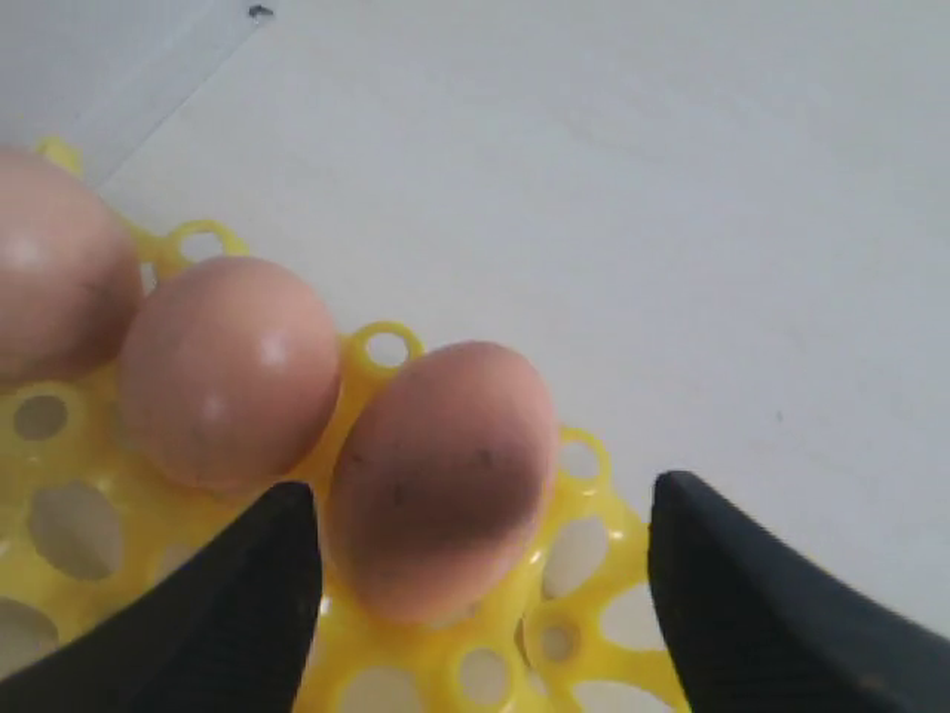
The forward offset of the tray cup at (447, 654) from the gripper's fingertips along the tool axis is 0.016 metres.
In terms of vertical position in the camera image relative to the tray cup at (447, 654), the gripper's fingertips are further up.
